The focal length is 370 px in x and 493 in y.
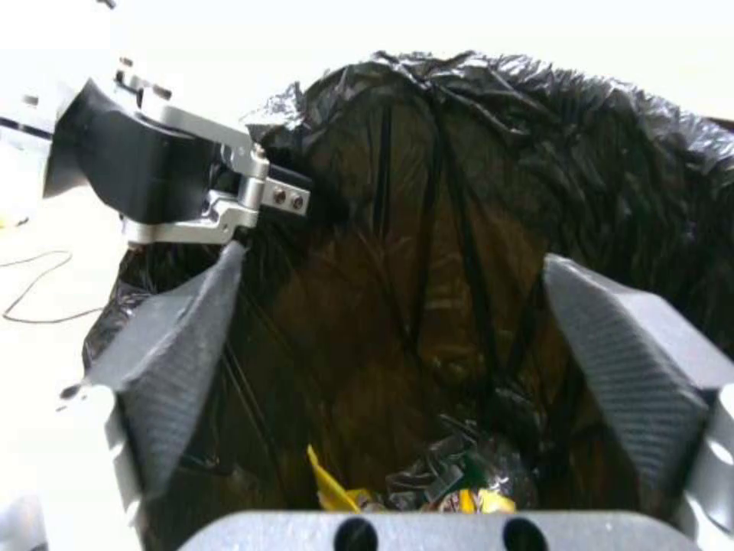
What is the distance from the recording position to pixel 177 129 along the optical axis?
0.421ft

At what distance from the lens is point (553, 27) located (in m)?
0.477

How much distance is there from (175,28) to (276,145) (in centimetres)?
41.3

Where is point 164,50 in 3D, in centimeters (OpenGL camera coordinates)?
(-26.5, 22.0, -48.3)

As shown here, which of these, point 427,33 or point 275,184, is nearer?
point 275,184

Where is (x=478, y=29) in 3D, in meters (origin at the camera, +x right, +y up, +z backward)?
(0.145, 0.242, -0.486)

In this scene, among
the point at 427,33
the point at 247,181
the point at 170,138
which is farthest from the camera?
the point at 427,33

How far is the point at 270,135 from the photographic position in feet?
0.568

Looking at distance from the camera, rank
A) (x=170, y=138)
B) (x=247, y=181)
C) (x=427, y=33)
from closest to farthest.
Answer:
(x=170, y=138), (x=247, y=181), (x=427, y=33)

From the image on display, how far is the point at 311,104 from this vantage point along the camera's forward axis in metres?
0.179

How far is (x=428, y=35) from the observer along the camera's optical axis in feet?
1.565

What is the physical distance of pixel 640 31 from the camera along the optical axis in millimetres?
465

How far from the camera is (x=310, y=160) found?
0.614 ft

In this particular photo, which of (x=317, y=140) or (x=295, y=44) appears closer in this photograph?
(x=317, y=140)

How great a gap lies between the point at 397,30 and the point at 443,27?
0.060 metres

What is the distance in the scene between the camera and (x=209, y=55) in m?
0.485

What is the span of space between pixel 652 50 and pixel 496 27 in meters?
0.199

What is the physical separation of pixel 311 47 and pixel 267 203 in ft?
1.187

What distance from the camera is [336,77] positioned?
0.584ft

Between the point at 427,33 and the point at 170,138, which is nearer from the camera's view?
the point at 170,138

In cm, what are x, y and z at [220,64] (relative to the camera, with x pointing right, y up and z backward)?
(-19.2, 20.8, -48.8)

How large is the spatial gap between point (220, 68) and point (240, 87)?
0.030 meters

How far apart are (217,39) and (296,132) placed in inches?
15.21
